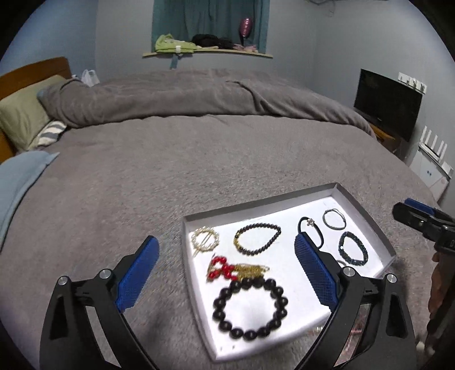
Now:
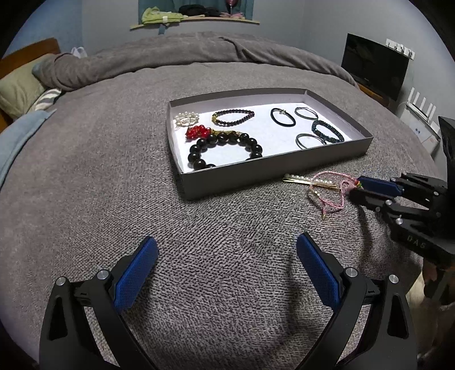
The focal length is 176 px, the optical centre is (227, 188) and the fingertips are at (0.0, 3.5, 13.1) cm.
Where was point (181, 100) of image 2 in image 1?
[198, 214]
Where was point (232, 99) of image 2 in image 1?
[257, 208]
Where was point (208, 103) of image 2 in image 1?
[230, 214]
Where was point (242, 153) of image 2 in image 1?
[267, 302]
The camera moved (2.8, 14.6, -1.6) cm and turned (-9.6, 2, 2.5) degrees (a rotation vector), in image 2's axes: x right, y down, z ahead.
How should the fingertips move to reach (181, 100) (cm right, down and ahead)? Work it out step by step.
Match in image 1: (198, 214)
Lens distortion: too large to triangulate
Depth by eye ≈ 26.2 cm
Right of the camera ≈ -7.8 cm
Down from the camera ≈ -14.7 cm
From the fingertips = (right, down, depth) - fingertips = (-7.8, -14.7, 26.2) - (0.0, 3.5, 13.1) = (-7.8, -18.2, 13.1) cm
Between the fingers? no
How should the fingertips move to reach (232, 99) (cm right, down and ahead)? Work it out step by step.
Match in image 1: (257, 208)
Lens distortion: too large to triangulate
Depth by eye ≈ 28.9 cm
Right of the camera ≈ 0.9 cm
Down from the camera ≈ -16.0 cm
From the fingertips = (right, down, depth) - fingertips = (0.9, -16.0, 28.9) - (0.0, 3.5, 13.1) = (0.9, -19.5, 15.8) cm
Between the fingers? no
